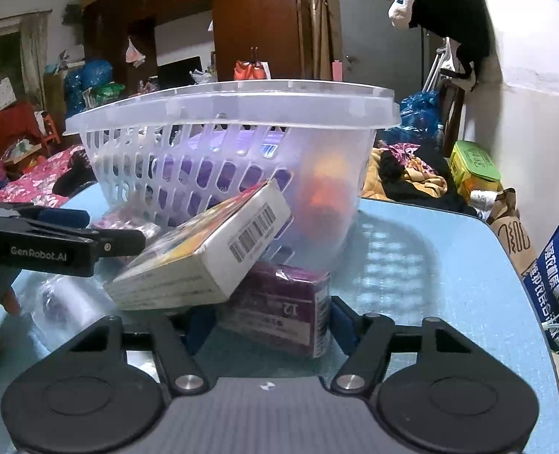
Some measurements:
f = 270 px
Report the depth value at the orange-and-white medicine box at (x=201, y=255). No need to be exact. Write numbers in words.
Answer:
Ninety-three millimetres
